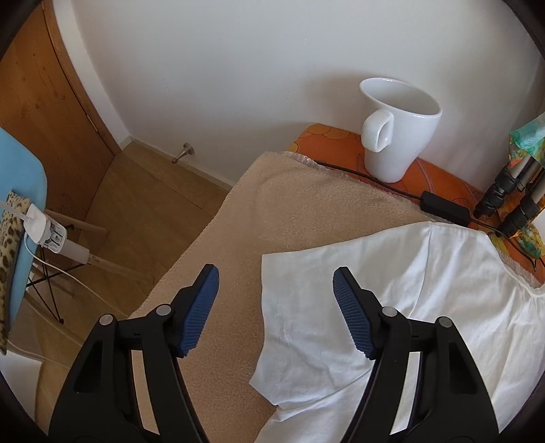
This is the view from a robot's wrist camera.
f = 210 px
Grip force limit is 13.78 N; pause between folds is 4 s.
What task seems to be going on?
The robot seems to be handling or folding a white cloth on a table.
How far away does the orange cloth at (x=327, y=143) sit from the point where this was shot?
25.3 cm
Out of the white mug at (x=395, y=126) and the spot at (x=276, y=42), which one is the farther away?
the spot at (x=276, y=42)
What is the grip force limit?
The grip force limit is 13.78 N.
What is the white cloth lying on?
A brown cloth covering
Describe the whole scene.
A white cloth lies on a brown covering, with dark gripper fingers reaching in from the bottom edge. A white mug stands near a white wall, beside a black cable on an orange patterned surface. A wooden floor and a brown door are visible on the left.
